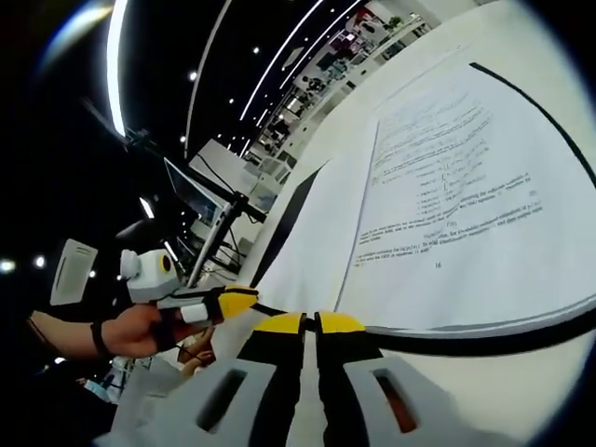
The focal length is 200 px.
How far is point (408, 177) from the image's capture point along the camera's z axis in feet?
0.472

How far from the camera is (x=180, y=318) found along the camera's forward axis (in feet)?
0.631

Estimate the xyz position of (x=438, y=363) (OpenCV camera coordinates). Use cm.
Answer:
(6.4, 6.6, 6.2)

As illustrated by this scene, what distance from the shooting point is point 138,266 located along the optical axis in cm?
18.4

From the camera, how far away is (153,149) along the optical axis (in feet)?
1.710

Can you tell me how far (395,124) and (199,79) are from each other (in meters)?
3.367

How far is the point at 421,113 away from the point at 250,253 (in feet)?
1.781

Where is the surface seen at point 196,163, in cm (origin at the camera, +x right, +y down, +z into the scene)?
(-261.5, -153.6, 400.8)

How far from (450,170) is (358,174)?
135 millimetres

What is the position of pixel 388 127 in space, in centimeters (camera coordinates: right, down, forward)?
(11.4, -13.7, 22.6)

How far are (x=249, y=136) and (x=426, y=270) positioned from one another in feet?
19.379

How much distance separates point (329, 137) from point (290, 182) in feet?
0.658

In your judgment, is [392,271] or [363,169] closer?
[392,271]

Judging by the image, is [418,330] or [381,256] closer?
[418,330]

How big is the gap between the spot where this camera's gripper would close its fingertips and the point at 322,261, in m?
0.073

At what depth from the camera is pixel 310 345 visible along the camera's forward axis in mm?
146

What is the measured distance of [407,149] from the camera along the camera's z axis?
0.538ft

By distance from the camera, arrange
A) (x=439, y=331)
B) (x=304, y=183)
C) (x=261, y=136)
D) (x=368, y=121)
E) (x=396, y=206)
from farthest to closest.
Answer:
(x=261, y=136) > (x=304, y=183) > (x=368, y=121) > (x=396, y=206) > (x=439, y=331)

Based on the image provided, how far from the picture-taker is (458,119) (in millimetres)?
113

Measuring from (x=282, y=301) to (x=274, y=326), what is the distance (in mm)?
128

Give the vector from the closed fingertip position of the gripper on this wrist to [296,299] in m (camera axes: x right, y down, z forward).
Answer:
(-0.013, 0.011, 0.065)

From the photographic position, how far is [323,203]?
0.932ft

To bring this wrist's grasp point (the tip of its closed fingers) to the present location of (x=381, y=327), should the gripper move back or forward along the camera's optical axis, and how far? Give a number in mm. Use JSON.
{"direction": "back", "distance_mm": 31}

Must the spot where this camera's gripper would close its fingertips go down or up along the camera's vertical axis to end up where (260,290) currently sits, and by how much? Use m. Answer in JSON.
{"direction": "down", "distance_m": 0.036}

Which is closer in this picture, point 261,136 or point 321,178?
point 321,178

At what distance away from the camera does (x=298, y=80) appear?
4.528 meters

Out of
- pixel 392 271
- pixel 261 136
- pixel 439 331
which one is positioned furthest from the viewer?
pixel 261 136
